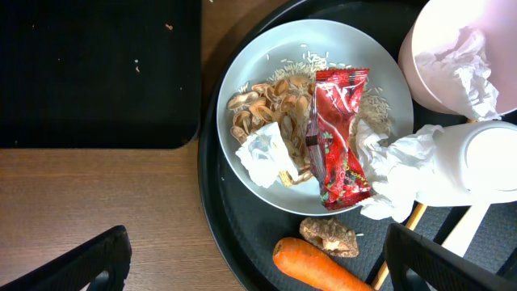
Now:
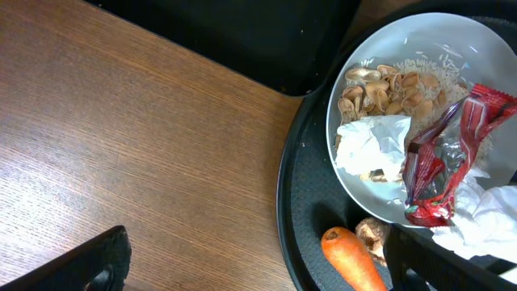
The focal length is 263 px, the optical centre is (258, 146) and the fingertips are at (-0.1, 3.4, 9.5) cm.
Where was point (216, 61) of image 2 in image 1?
[118, 147]
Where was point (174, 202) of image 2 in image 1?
[136, 276]
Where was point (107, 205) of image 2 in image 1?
out of view
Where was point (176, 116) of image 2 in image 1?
[109, 202]
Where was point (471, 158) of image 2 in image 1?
[342, 133]
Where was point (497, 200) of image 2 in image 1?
[394, 155]
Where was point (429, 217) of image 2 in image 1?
[348, 197]
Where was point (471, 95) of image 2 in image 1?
[318, 82]
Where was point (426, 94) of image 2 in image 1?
[300, 91]
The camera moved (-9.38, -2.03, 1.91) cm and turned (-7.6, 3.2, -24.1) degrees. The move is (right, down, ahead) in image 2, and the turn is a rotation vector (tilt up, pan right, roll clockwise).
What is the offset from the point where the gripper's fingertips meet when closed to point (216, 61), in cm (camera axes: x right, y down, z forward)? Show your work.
In image 1: (118, 147)
Lens distortion: small
Corrected for the turn = (118, 147) rotated by (7.6, -3.2, 24.1) degrees = (115, 48)
Parallax in x = 115 - 216 = -101 px
Pixels from centre = 115 - 258 = -143 px
Depth = (focal length * move right - pixels from centre * move ahead) / parallax = (263 * (-9.38) - (-143) * 1.91) / (-101) = (-2466.94 - (-273.13)) / (-101) = -2193.81 / (-101) = 21.7 cm
Right of the camera = (x - centre x) * depth / focal length = (216 - 258) * 21.7 / 263 = -3.5 cm
Down from the camera = (y - centre y) * depth / focal length = (61 - 146) * 21.7 / 263 = -7.0 cm
Offset = (right, down, depth) - fingertips = (-3.5, -7.0, 21.7) - (-0.1, 3.4, 9.5) = (-3.4, -10.4, 12.2) cm
Would the fingertips close on that exact spot? no
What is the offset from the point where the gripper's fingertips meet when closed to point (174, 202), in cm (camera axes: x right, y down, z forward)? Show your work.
In image 1: (136, 276)
Lens distortion: small
Corrected for the turn = (136, 276) rotated by (7.6, -3.2, 24.1) degrees = (88, 177)
Parallax in x = 88 - 174 = -86 px
Pixels from centre = 88 - 258 = -170 px
Depth = (focal length * move right - pixels from centre * move ahead) / parallax = (263 * (-9.38) - (-170) * 1.91) / (-86) = (-2466.94 - (-324.7)) / (-86) = -2142.24 / (-86) = 24.9 cm
Right of the camera = (x - centre x) * depth / focal length = (174 - 258) * 24.9 / 263 = -8.0 cm
Down from the camera = (y - centre y) * depth / focal length = (202 - 146) * 24.9 / 263 = 5.3 cm
Offset = (right, down, depth) - fingertips = (-8.0, 5.3, 24.9) - (-0.1, 3.4, 9.5) = (-7.9, 1.9, 15.4) cm
Would the fingertips close on that exact spot? no
